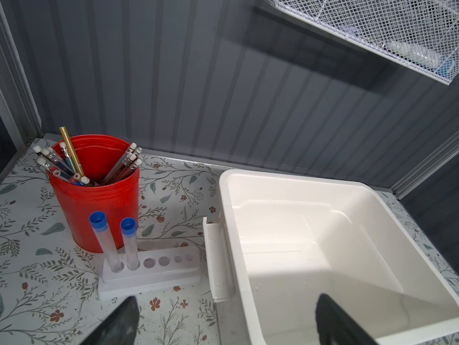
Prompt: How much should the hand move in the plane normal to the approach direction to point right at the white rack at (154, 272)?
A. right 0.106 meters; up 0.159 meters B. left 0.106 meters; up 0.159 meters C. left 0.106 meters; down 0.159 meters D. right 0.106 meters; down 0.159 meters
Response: C

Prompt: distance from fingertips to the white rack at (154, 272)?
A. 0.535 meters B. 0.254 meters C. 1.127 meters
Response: B

